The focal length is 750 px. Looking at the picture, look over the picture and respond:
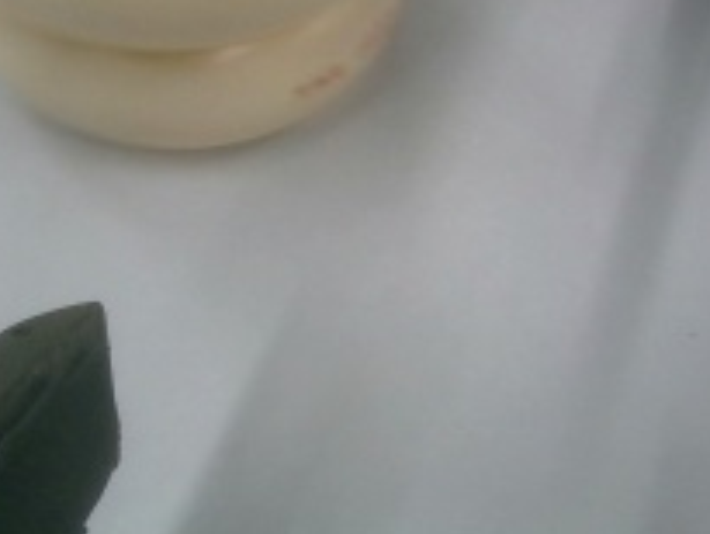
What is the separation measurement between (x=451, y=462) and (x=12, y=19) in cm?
11.8

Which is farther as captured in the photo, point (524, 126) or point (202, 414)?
point (524, 126)

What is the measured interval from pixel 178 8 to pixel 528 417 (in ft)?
0.337

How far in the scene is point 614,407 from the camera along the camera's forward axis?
0.519 feet

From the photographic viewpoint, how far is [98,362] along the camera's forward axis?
0.086 meters

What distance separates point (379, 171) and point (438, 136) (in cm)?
1.8

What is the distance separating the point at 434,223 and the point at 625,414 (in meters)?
0.058

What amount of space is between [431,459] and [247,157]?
7.8 centimetres

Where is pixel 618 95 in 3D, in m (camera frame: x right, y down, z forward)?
(0.067, -0.044, 0.192)

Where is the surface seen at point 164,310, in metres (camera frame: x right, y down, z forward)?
(-0.039, 0.009, 0.155)

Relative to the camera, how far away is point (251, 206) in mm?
167

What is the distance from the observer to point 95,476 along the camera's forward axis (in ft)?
0.279

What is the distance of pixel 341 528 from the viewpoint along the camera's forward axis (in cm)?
14.1

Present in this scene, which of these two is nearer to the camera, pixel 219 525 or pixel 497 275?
pixel 219 525

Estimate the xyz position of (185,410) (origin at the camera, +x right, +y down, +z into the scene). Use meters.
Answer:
(-0.034, 0.028, 0.147)

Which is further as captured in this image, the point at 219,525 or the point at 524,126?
the point at 524,126

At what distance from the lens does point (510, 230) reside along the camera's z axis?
172 mm

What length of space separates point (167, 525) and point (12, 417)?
7.7 centimetres

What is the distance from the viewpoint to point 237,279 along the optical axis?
16.0 cm

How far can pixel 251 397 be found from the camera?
150 mm

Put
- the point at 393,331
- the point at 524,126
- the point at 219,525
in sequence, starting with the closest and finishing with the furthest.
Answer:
the point at 219,525, the point at 393,331, the point at 524,126

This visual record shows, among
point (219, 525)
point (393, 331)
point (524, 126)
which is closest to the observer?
point (219, 525)

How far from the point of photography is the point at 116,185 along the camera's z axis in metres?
0.165
